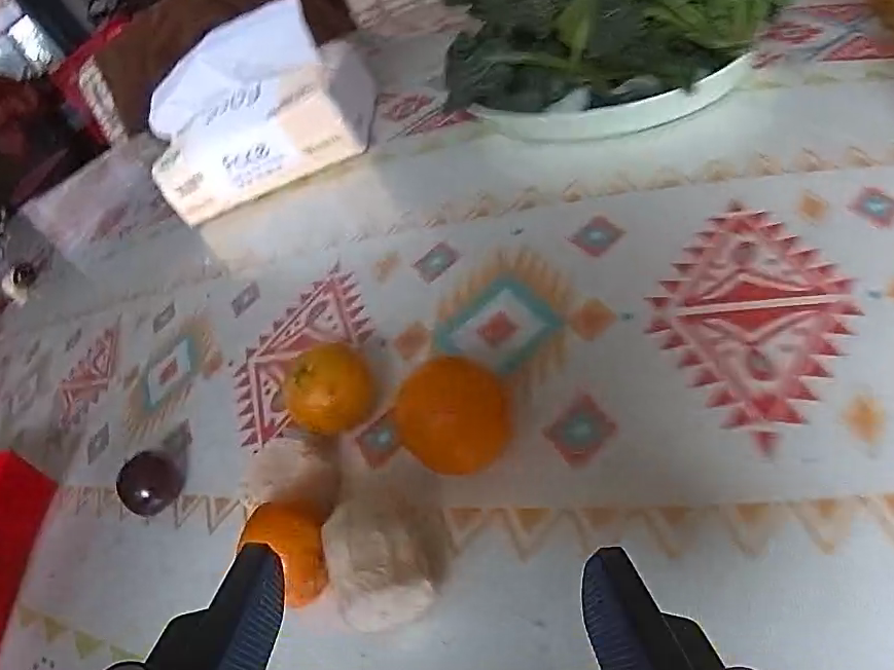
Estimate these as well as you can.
A vertical line sweeps across the photo from left to right. Which does it reach last, the dark round fruit located at (150, 479) or the pale fruit chunk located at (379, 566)?
the pale fruit chunk

To make the pale fruit chunk's bounding box enclose the dark round fruit located at (150, 479) as well, do you extend it on the left or right side?
left

Sorting objects by depth in ascending order, with depth measured from the camera, which comes last, the pale fruit chunk or the dark round fruit located at (150, 479)?
the dark round fruit

A shout from the camera bounces off each object. Which of the dark round fruit located at (150, 479) or the pale fruit chunk sends its echo back slower?
the dark round fruit

